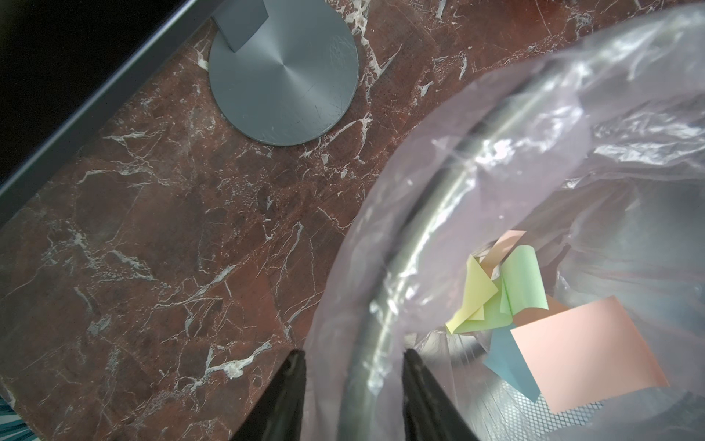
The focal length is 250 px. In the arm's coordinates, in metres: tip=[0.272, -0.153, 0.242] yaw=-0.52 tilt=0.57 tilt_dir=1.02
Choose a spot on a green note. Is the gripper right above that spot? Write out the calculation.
Green note: pixel (520, 270)
Going straight down, the gripper lands at: (352, 359)
Gap right in the picture ≈ 0.151 m
Gap up in the picture ≈ 0.020 m
Picture right, in the arm's axes = (cos(yaw), sin(yaw)) = (cos(-0.52), sin(-0.52)) = (0.868, -0.497)
Picture up, in the arm's axes = (-sin(yaw), cos(yaw)) = (0.497, 0.868)
Move = gap right × picture right + gap up × picture up = 0.151 × (0.868, -0.497) + 0.020 × (0.497, 0.868) = (0.141, -0.058) m
Target = tip + move = (0.272, -0.153) + (0.141, -0.058) = (0.413, -0.211) m
Distance to move = √(0.141² + (-0.058)²) = 0.152 m
Lined up (within 0.02 m)? 0.152 ≥ 0.02, so no
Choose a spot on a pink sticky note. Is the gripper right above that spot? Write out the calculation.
Pink sticky note: pixel (591, 360)
Going straight down, the gripper lands at: (352, 359)
Gap right in the picture ≈ 0.166 m
Gap up in the picture ≈ -0.034 m
Picture right, in the arm's axes = (cos(yaw), sin(yaw)) = (cos(-0.52), sin(-0.52)) = (0.868, -0.497)
Picture up, in the arm's axes = (-sin(yaw), cos(yaw)) = (0.497, 0.868)
Move = gap right × picture right + gap up × picture up = 0.166 × (0.868, -0.497) + (-0.034) × (0.497, 0.868) = (0.127, -0.112) m
Target = tip + move = (0.272, -0.153) + (0.127, -0.112) = (0.399, -0.265) m
Distance to move = √(0.127² + (-0.112)²) = 0.169 m
Lined up (within 0.02 m)? 0.169 ≥ 0.02, so no
